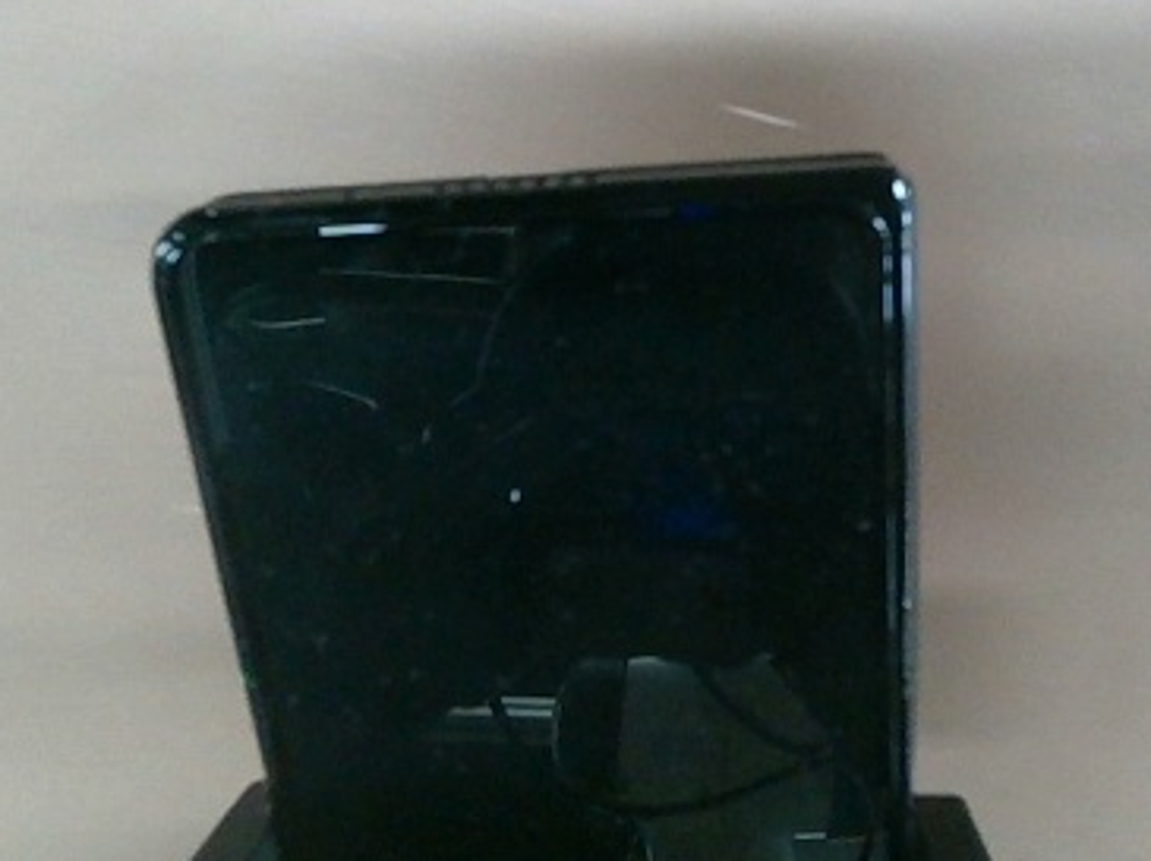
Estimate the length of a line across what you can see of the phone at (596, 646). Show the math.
True size ≈ 6.9 cm
Edges: (238, 646), (909, 646)
Size in the image = 909 - 238 = 671 px
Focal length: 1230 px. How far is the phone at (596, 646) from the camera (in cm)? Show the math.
Distance = focal length · true size / size in the image = 1230 · 6.9 / 671 = 12.6 cm
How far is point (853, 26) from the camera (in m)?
0.180
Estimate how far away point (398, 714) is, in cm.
12.8
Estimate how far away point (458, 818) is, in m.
0.132
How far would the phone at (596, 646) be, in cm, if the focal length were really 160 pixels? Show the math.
Distance = focal length · true size / size in the image = 160 · 6.9 / 671 = 1.6 cm
